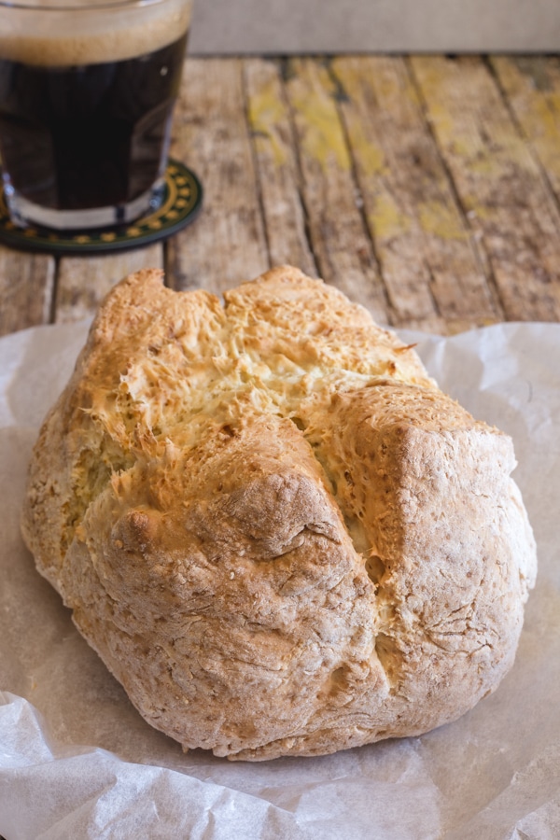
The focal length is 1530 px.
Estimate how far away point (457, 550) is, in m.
0.55
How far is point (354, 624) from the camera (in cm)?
54.5
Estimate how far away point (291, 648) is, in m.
0.54
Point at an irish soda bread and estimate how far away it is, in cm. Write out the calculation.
Location: (276, 521)
Opposite edges: (78, 360), (485, 693)
Size in the image = sqrt((485 - 78)^2 + (693 - 360)^2) = 526 px
Physical size ≈ 19.0 cm
Distance from the camera = focal length * physical size / size in the image = 1530 * 19.0 / 526 = 55.3 cm
